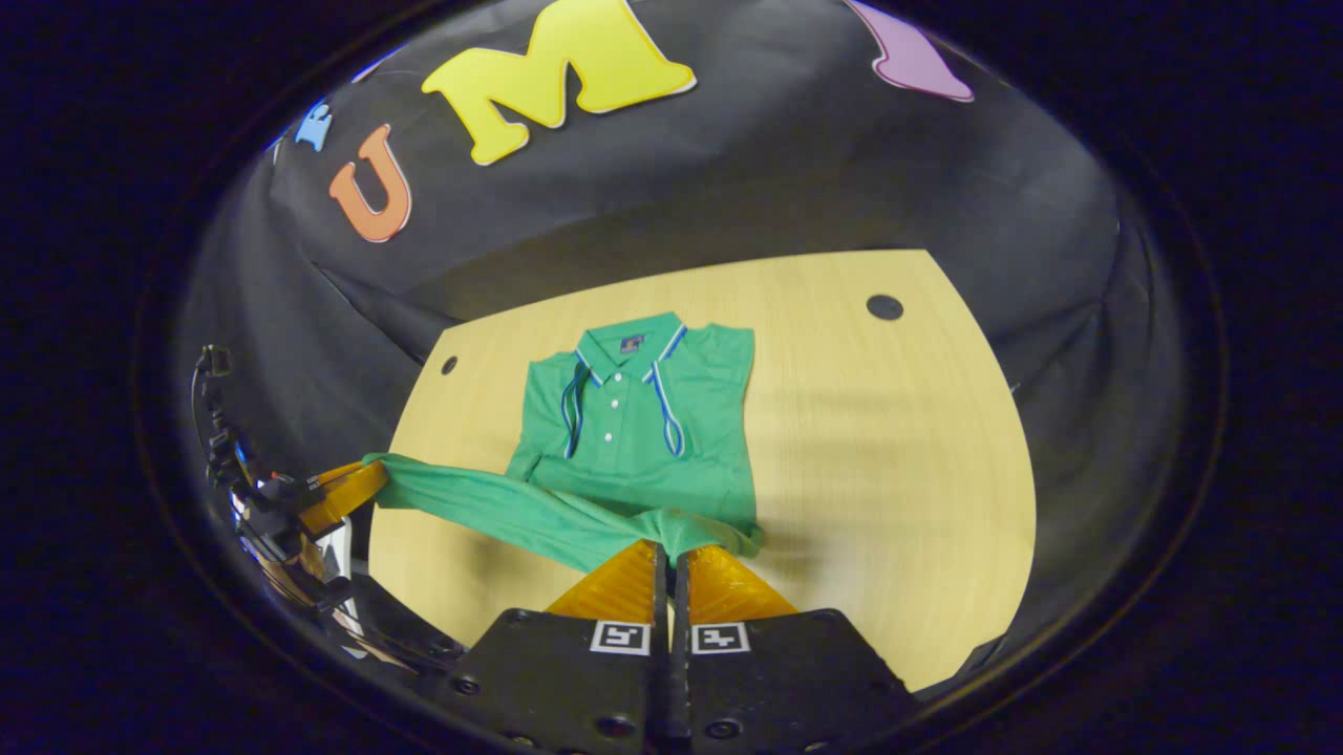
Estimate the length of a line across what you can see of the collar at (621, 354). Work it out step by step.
True size ~ 14.7 cm
Opposite edges: (583, 363), (679, 342)
Size in the image = sqrt((679 - 583)**2 + (363 - 342)**2) = 98 px
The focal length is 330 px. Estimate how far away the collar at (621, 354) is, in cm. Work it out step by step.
Depth = focal length * true size / size in the image = 330 * 14.7 / 98 = 49.5 cm
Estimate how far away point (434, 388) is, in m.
0.600
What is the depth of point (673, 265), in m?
0.543
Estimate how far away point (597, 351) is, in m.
0.495
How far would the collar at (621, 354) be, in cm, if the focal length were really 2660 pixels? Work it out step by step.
Depth = focal length * true size / size in the image = 2660 * 14.7 / 98 = 399.0 cm
